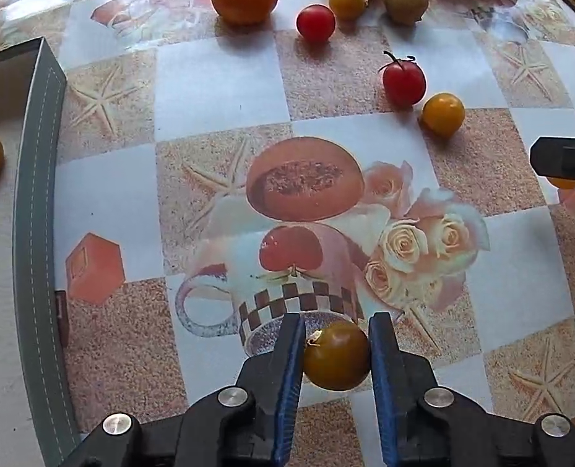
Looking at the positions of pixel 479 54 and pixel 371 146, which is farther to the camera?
pixel 479 54

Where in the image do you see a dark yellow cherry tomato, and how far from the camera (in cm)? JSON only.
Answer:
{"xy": [337, 357], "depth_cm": 10.7}

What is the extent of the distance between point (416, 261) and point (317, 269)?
0.04 meters

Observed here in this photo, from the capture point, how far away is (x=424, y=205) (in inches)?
6.74

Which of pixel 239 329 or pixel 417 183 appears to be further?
pixel 417 183

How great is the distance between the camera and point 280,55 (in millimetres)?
189

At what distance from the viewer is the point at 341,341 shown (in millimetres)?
109

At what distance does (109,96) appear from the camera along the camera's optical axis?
178 millimetres

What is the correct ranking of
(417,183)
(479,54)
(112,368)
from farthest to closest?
1. (479,54)
2. (417,183)
3. (112,368)

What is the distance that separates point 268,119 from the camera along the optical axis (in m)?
0.18

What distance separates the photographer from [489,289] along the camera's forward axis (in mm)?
162

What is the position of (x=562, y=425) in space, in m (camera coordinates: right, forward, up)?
(0.054, 0.055, -0.040)

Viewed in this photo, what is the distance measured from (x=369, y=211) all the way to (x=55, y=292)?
15.0cm

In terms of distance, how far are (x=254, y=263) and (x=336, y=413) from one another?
71 mm

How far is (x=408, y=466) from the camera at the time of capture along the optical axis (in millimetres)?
61

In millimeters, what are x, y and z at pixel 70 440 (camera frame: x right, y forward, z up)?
(-92, 122, -84)

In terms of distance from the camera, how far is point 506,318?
0.16 m
